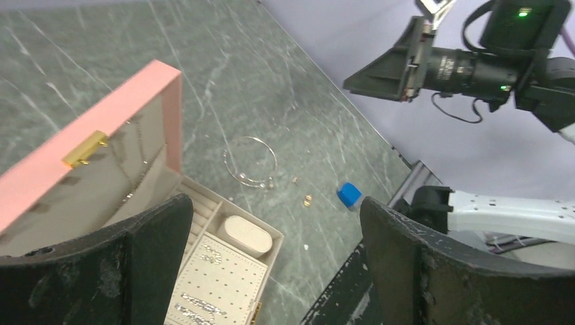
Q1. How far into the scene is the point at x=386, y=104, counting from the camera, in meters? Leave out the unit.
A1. 0.823

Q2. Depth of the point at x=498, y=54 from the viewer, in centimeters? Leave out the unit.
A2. 35.1

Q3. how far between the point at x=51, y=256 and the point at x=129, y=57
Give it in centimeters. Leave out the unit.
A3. 59.0

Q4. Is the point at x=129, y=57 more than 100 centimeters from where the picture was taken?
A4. no

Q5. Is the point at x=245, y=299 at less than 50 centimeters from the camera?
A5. yes

